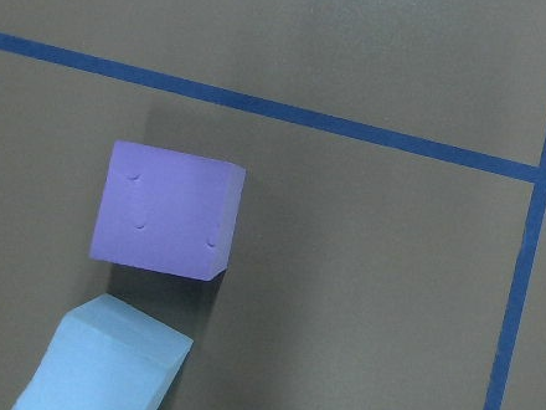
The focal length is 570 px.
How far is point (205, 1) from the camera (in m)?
0.355
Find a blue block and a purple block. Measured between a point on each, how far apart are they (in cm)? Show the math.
Blue block: pixel (99, 380), depth ≈ 27.6 cm
Purple block: pixel (168, 226), depth ≈ 28.6 cm
Difference in the image plane ≈ 7.9 cm
Depth difference = 28.6 - 27.6 = 1.0 cm
Total distance = √(difference in the image plane² + depth difference²) = √(7.9² + 1.0²) = 8.0 cm
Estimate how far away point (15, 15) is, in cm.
35.2
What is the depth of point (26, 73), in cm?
34.9
